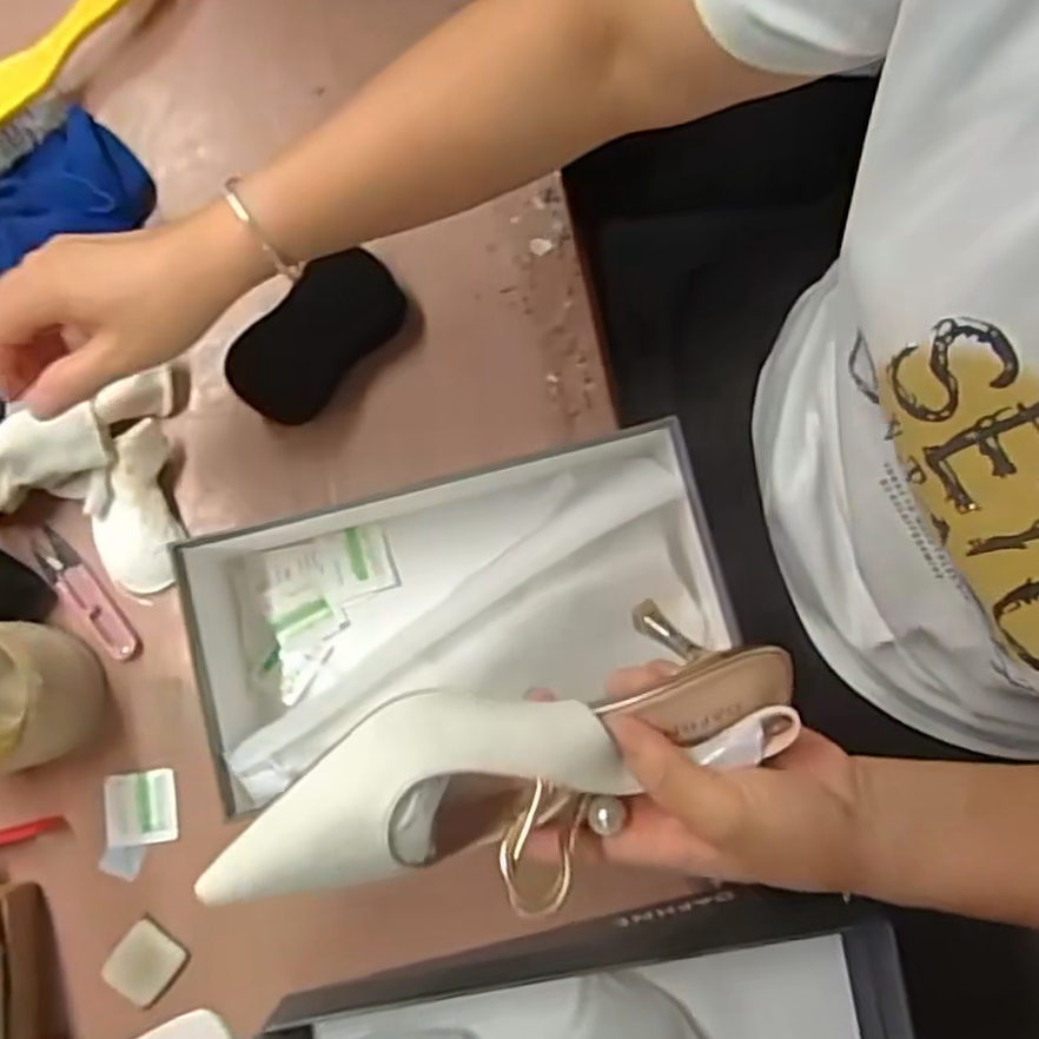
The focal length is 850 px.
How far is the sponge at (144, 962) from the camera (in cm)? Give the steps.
Endpoints: (168, 932), (119, 994)
Actual size ≈ 4.8 cm
Size in the image = √((168 − 119)² + (994 − 932)²) = 79 px
Distance = focal length × actual size ÷ size in the image = 850 × 4.8 ÷ 79 = 51.6 cm
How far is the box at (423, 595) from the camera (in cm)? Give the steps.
Endpoints: (197, 690), (716, 556)
Actual size ≈ 32.7 cm
Size in the image = √((716 − 197)² + (690 − 556)²) = 536 px
Distance = focal length × actual size ÷ size in the image = 850 × 32.7 ÷ 536 = 51.9 cm
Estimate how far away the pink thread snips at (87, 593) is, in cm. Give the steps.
Endpoints: (35, 532), (136, 657)
Actual size ≈ 10.4 cm
Size in the image = √((136 − 35)² + (657 − 532)²) = 161 px
Distance = focal length × actual size ÷ size in the image = 850 × 10.4 ÷ 161 = 54.9 cm
